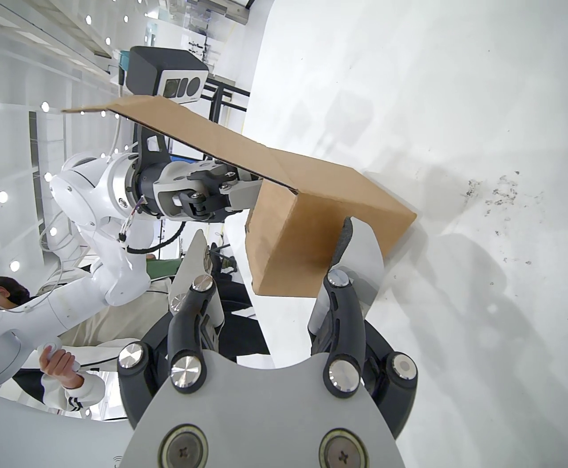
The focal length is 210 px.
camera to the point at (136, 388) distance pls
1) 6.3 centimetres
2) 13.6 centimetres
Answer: 1
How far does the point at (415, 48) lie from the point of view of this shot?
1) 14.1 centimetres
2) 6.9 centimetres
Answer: 1
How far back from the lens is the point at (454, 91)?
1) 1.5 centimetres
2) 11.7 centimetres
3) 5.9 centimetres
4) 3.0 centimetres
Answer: 2
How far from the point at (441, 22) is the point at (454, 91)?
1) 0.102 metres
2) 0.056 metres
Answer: 2
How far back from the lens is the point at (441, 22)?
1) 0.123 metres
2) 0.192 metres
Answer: 1
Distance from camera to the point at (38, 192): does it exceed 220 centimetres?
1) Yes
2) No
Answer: 1
